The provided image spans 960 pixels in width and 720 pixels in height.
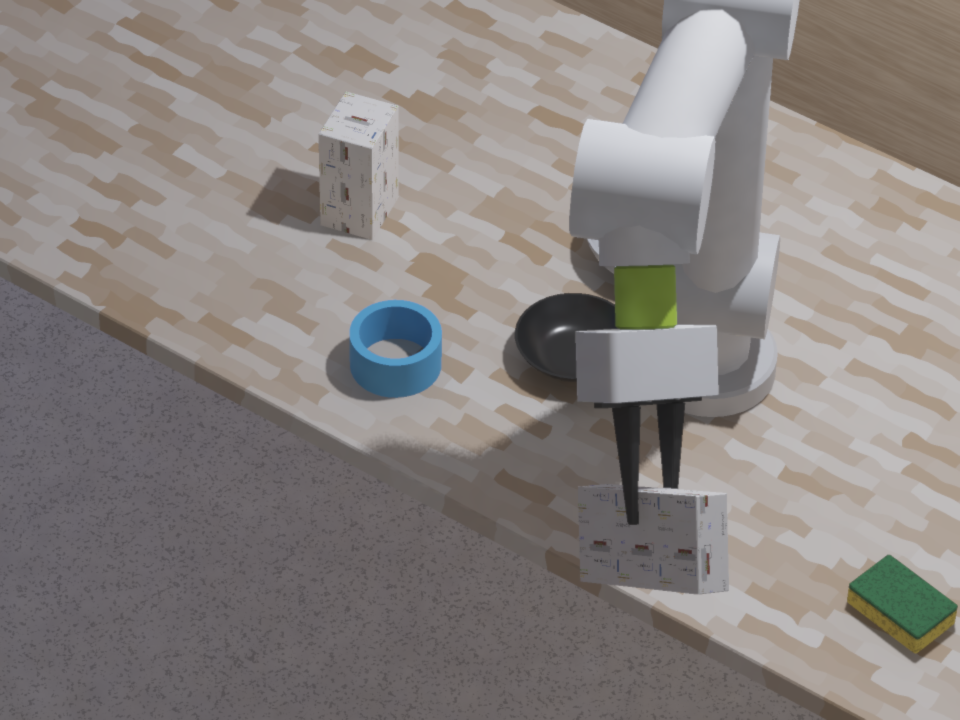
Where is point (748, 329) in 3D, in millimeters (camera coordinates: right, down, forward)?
(271, -31, 3607)

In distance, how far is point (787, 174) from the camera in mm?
3946

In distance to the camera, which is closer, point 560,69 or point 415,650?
point 560,69

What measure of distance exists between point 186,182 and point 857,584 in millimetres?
914

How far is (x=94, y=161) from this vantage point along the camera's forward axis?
3944 millimetres

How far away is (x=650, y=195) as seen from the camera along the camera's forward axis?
3.171 m

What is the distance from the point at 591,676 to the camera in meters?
4.503

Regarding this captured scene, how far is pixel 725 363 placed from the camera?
3669 mm

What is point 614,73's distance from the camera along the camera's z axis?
159.82 inches

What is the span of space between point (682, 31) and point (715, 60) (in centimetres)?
4.2

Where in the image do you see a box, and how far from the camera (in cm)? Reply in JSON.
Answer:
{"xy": [359, 165], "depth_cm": 379.1}

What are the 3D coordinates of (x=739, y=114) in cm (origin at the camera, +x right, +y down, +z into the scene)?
(24.4, -23.1, 335.3)

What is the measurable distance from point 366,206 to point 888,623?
2.484 ft

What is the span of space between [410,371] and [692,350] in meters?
0.521

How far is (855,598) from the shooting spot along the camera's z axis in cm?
349.7

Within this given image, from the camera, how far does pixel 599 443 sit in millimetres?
3658

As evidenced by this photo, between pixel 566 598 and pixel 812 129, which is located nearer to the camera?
pixel 812 129
